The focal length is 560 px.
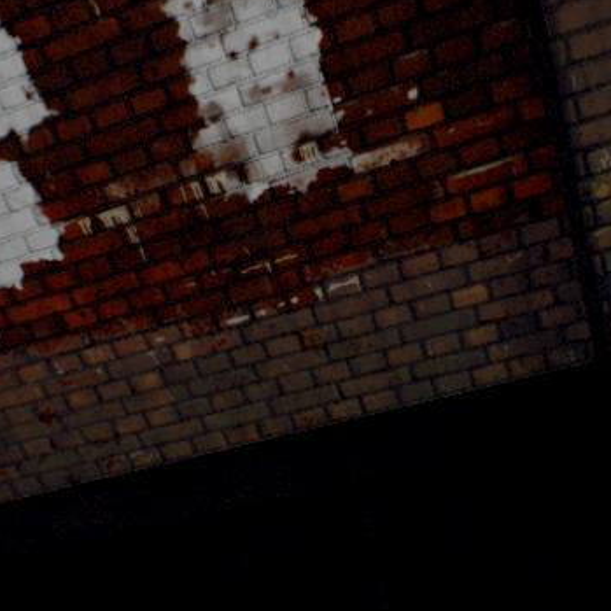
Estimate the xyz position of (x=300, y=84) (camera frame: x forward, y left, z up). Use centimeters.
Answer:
(195, 2, 80)

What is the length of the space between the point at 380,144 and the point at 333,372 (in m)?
0.97

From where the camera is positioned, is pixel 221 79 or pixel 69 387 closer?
pixel 221 79

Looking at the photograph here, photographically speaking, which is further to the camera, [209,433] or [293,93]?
[209,433]

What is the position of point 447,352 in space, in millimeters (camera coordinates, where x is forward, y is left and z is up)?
(2382, -580, -182)

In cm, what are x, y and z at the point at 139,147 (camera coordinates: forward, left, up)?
(205, 64, 60)

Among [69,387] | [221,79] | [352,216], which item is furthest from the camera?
[69,387]

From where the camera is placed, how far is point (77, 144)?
2051 millimetres

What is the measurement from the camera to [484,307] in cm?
229

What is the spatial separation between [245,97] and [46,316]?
4.13ft

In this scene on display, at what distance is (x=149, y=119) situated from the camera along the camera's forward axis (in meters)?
2.01

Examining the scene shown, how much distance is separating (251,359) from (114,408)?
2.22ft

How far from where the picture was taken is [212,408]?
8.28ft

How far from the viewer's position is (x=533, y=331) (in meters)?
2.33

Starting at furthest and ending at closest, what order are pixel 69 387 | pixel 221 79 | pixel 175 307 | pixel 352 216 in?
pixel 69 387 > pixel 175 307 > pixel 352 216 > pixel 221 79

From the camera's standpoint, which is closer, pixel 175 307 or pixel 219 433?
pixel 175 307

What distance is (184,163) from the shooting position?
2075mm

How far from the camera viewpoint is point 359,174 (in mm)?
2080

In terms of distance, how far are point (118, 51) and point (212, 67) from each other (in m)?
0.35

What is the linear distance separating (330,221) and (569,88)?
3.02 feet

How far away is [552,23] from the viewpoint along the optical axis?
1676 mm

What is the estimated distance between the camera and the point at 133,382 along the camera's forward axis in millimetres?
2478

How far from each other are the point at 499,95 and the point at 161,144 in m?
1.24
